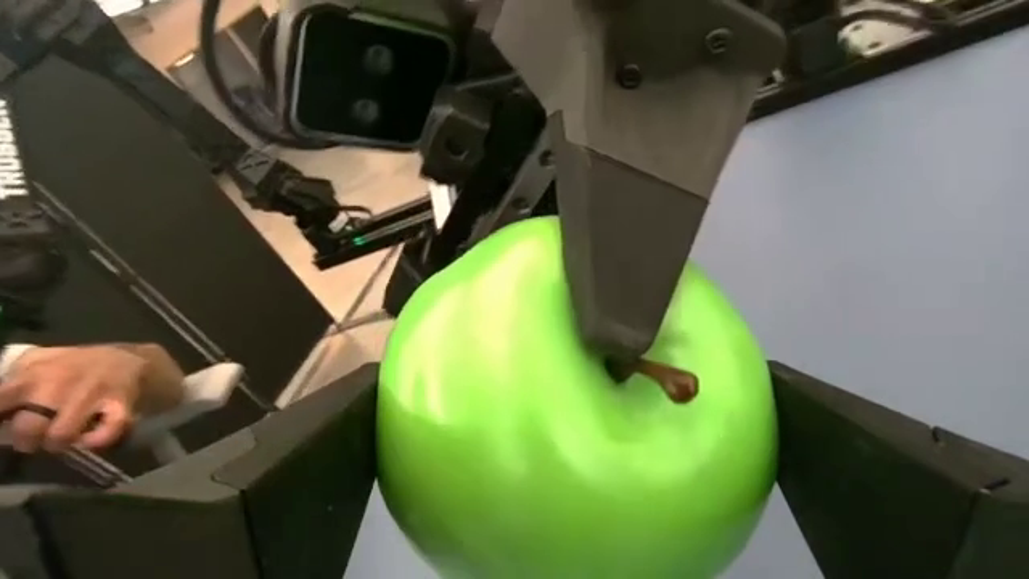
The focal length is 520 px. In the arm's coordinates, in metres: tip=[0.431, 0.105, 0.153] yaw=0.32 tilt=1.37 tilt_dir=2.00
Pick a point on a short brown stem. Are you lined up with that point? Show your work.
Short brown stem: at (666, 381)
Where the gripper would land, going straight down: (566, 380)
Error right in the picture: about 0.020 m
Error up in the picture: about -0.021 m
Picture right, in the arm's axes = (cos(yaw), sin(yaw)) = (cos(0.32), sin(0.32)) = (0.949, 0.315)
Picture up, in the arm's axes = (-sin(yaw), cos(yaw)) = (-0.315, 0.949)
Move = error right * picture right + error up * picture up = 0.020 * (0.949, 0.315) + (-0.021) * (-0.315, 0.949) = (0.026, -0.014) m
New position = tip + move = (0.431, 0.105) + (0.026, -0.014) = (0.457, 0.091) m
Length of the move = sqrt(0.026^2 + (-0.014)^2) = 0.030 m
Lined up (within 0.02 m)? 0.030 >= 0.02, so no
